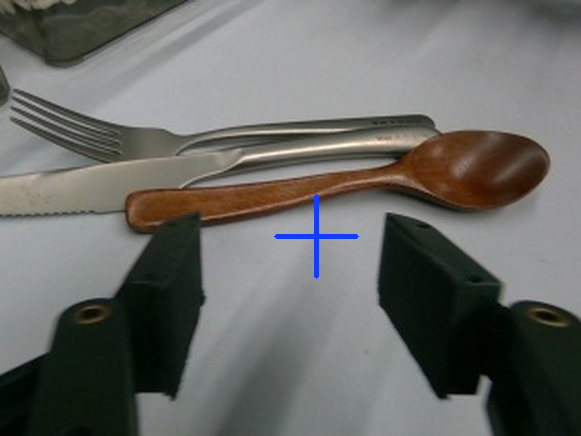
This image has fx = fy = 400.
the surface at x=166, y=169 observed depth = 15.5 cm
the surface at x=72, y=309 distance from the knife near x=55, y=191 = 9.4 cm
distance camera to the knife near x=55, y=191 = 13.9 cm
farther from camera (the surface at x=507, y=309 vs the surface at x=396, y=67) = the surface at x=396, y=67
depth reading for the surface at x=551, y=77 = 27.4 cm
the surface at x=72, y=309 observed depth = 6.4 cm
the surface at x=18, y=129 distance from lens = 15.6 cm
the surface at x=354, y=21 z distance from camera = 27.0 cm
